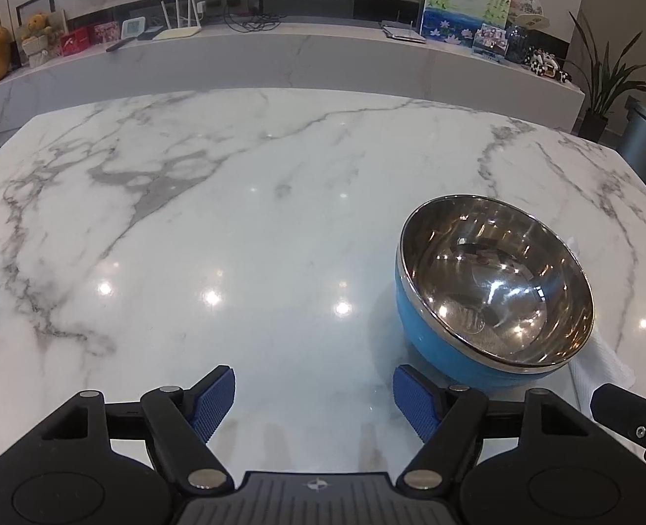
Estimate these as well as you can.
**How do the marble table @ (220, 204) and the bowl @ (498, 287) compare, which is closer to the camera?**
The bowl.

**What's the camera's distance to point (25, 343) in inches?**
~8.2 inches.

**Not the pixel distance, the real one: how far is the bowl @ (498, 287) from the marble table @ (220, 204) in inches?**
~9.5 inches.

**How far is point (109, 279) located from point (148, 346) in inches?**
~3.1 inches.

